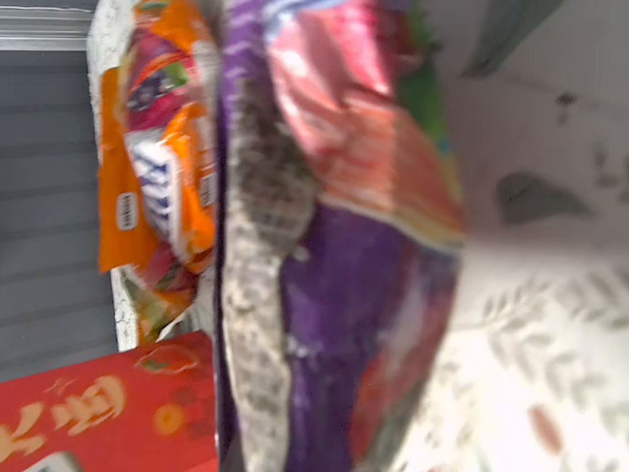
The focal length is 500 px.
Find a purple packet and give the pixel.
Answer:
[334,201]

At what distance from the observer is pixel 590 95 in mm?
98

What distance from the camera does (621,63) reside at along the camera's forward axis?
92 mm

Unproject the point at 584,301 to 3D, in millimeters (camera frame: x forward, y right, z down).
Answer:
(107, 54, 12)

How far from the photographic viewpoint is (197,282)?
34.4 centimetres

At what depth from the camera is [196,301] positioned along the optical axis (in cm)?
35.8

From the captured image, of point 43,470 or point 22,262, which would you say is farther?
point 22,262

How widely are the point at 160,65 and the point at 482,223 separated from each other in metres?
0.17

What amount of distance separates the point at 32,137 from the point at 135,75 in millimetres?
588

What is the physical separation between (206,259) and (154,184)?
0.07 metres

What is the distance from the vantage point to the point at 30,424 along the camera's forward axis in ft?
0.79

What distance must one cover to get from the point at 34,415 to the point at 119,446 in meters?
0.05

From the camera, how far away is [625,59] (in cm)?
9.1

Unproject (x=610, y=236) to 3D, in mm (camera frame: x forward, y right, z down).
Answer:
(100, 56, -1)

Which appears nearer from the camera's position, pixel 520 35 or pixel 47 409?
pixel 520 35

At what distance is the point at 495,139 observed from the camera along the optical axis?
11.8 centimetres

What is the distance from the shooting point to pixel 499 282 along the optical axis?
0.409 feet

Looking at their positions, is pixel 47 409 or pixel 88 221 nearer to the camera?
pixel 47 409
